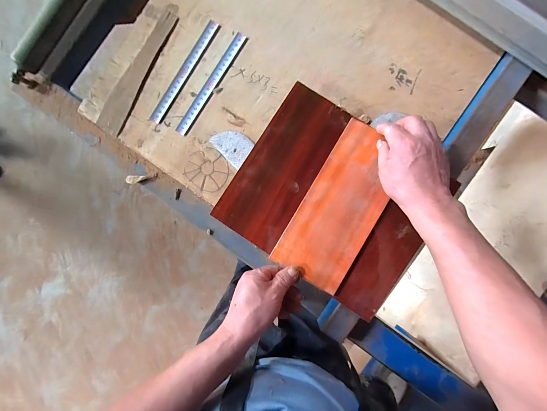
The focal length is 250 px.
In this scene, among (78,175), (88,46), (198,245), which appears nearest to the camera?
(88,46)

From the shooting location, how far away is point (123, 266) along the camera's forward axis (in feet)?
4.241

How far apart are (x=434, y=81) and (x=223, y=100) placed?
0.357 meters

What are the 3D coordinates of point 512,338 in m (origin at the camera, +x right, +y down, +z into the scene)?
(0.214, 0.119, 0.226)

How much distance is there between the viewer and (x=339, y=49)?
433 mm

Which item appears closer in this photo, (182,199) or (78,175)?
(182,199)

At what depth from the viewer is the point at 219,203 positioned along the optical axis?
1.315ft

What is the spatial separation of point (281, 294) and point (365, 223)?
6.43 inches

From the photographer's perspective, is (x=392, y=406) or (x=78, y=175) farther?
(x=78, y=175)

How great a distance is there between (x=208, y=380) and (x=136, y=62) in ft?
1.665

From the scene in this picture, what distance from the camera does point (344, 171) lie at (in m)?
0.382

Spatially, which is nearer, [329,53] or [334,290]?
[334,290]

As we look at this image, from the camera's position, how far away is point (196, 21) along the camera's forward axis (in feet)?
1.447

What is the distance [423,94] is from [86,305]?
1643mm

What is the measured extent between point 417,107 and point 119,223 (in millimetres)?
1377

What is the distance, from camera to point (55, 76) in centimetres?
47.3

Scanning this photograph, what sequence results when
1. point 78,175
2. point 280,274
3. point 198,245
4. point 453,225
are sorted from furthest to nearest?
point 78,175, point 198,245, point 280,274, point 453,225

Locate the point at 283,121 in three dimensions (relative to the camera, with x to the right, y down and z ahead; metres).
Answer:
(0.015, -0.132, 0.398)

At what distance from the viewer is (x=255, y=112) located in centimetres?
43.6

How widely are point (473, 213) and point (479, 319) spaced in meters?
0.876

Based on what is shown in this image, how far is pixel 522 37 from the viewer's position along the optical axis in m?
0.364

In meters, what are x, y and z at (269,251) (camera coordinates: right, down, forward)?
(-0.006, 0.072, 0.392)

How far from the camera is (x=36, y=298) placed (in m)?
1.303
